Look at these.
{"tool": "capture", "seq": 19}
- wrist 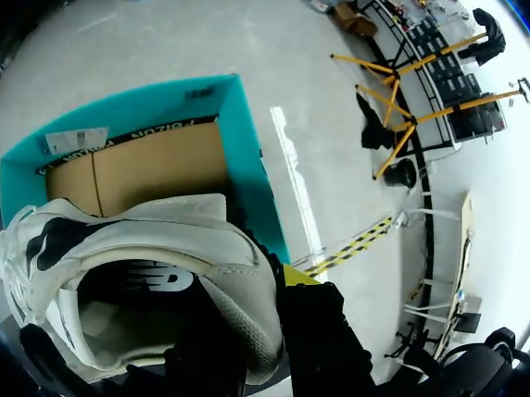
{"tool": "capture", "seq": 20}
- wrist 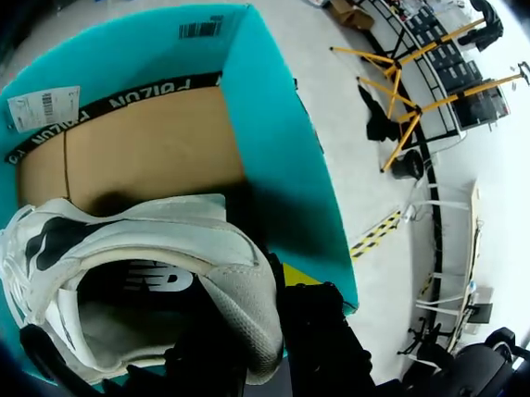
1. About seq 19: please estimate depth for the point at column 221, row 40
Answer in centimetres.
112.8 cm.
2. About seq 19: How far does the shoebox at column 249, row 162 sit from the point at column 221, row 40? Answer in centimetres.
151.3 cm.
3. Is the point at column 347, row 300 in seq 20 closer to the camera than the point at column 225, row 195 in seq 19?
Yes.
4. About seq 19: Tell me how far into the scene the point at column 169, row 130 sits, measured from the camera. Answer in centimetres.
30.5 cm.
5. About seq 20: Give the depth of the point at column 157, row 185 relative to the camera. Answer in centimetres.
21.2 cm.
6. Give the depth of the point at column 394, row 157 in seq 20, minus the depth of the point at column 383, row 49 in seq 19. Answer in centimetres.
-29.5 cm.
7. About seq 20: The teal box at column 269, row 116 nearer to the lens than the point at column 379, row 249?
Yes.
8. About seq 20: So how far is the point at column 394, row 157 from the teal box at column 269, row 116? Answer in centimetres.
173.8 cm.
